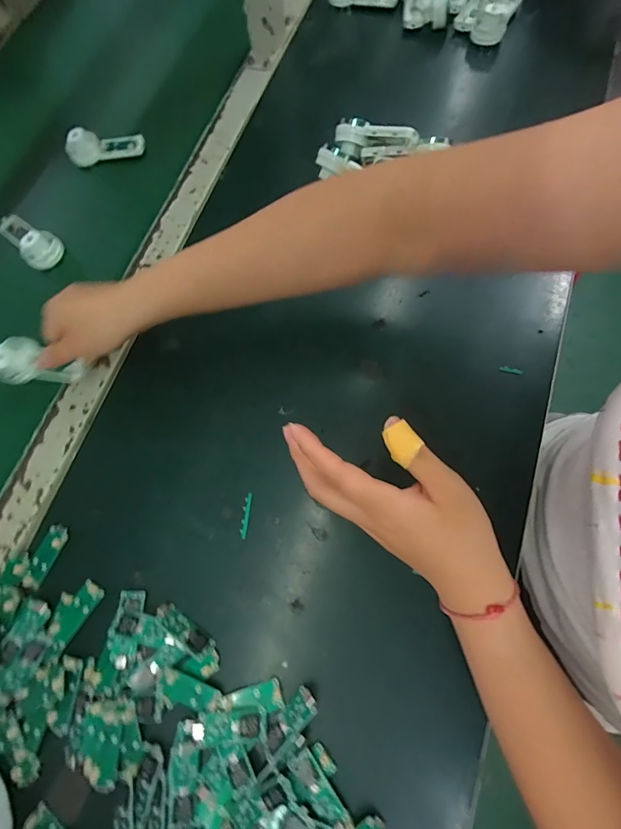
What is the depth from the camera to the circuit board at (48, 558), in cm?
32.0
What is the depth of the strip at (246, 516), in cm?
32.0
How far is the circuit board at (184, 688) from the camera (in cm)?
27.9
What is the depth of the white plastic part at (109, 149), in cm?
45.8
